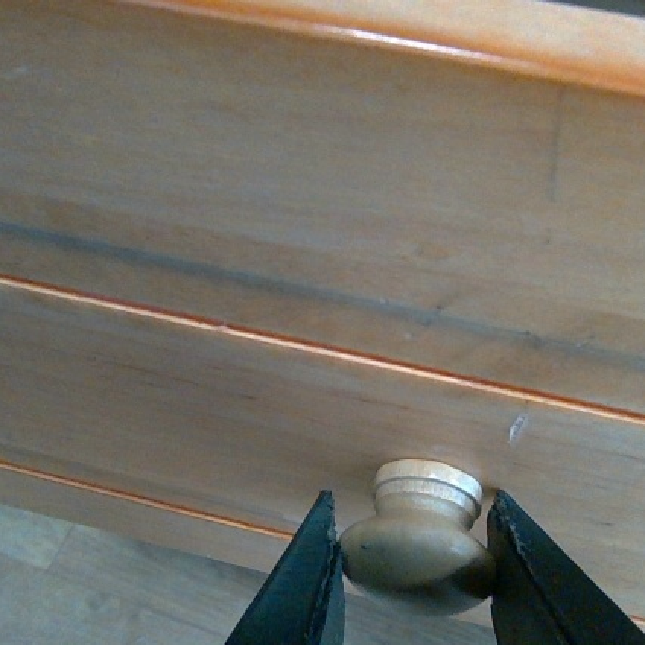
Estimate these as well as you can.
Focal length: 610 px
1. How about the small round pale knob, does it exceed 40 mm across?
Nope
